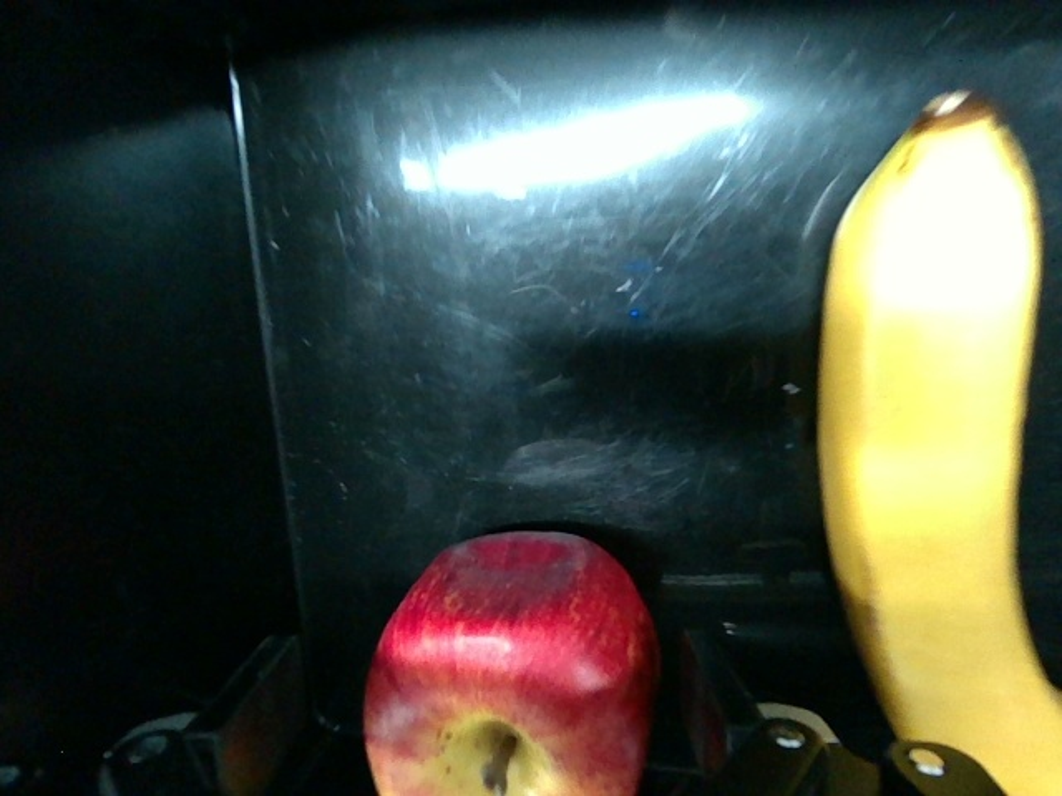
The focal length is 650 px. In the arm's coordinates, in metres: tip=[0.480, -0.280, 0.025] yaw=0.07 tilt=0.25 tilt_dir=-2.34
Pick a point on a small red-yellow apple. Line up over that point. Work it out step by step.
Small red-yellow apple: pixel (513, 677)
Where the gripper would land: (495, 648)
Gap right in the image ≈ 0.012 m
Gap up in the image ≈ 0.019 m (as if seen from straight overhead; perspective puts the point's pixel below the landing spot)
Image right, in the arm's axes = (cos(yaw), sin(yaw)) = (cos(0.07), sin(0.07)) = (0.998, 0.070)
Image up, in the arm's axes = (-sin(yaw), cos(yaw)) = (-0.070, 0.998)
Move = gap right × image right + gap up × image up = 0.012 × (0.998, 0.070) + 0.019 × (-0.070, 0.998) = (0.011, 0.020) m
Goal = tip + move = (0.480, -0.280) + (0.011, 0.020) = (0.491, -0.260) m
Length of the move = √(0.011² + 0.020²) = 0.023 m
Already lined up (within 0.02 m)? 0.023 ≥ 0.02, so no
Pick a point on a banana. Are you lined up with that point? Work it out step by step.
Banana: pixel (930, 448)
Where the gripper would land: (495, 648)
Gap right in the image ≈ 0.093 m
Gap up in the image ≈ 0.060 m
Image right, in the arm's axes = (cos(yaw), sin(yaw)) = (cos(0.07), sin(0.07)) = (0.998, 0.070)
Image up, in the arm's axes = (-sin(yaw), cos(yaw)) = (-0.070, 0.998)
Move = gap right × image right + gap up × image up = 0.093 × (0.998, 0.070) + 0.060 × (-0.070, 0.998) = (0.089, 0.066) m
Goal = tip + move = (0.480, -0.280) + (0.089, 0.066) = (0.569, -0.214) m
Length of the move = √(0.089² + 0.066²) = 0.111 m
Lined up (within 0.02 m)? 0.111 ≥ 0.02, so no
